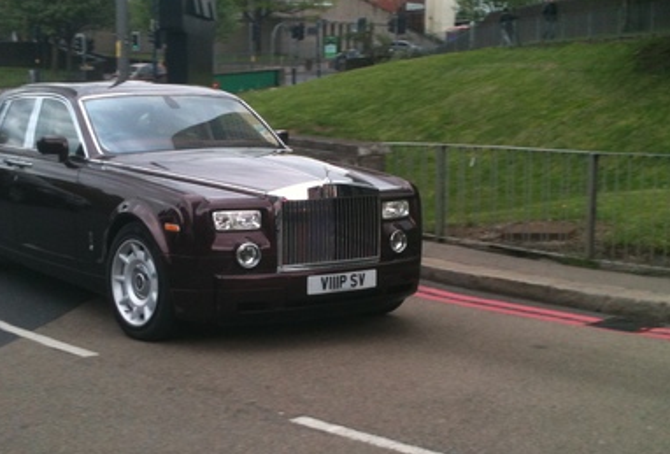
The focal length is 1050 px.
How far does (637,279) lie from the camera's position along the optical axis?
968 cm

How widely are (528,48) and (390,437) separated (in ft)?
116

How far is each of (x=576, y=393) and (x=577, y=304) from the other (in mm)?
2783

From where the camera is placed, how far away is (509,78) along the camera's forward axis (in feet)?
106

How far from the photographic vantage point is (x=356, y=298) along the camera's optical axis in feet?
24.8

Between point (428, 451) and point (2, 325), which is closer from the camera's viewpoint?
point (428, 451)

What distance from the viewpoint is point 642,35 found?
34386 millimetres

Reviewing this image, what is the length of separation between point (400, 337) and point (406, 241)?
0.73 meters

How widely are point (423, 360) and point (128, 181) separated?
2558 mm

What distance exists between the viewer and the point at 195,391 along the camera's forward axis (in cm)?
640

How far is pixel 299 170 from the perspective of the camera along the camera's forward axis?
782cm

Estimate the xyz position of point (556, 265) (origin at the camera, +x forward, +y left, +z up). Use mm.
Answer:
(10483, -2230, -388)

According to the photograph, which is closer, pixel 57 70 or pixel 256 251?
pixel 256 251

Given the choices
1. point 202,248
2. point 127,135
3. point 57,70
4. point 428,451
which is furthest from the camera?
point 57,70

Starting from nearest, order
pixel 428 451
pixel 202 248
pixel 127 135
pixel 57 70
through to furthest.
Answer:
1. pixel 428 451
2. pixel 202 248
3. pixel 127 135
4. pixel 57 70

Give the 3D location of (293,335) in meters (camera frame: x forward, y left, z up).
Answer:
(7.85, 0.31, -0.81)

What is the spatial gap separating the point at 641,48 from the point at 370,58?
29.2 metres

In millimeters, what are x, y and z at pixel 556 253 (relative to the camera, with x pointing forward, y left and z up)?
(10669, -2269, -269)

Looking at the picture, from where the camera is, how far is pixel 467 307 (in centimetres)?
910

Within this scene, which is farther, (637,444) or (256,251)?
(256,251)

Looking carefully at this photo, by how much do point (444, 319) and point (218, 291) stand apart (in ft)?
7.41

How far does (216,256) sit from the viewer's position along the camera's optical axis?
7057 millimetres

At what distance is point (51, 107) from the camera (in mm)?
9393
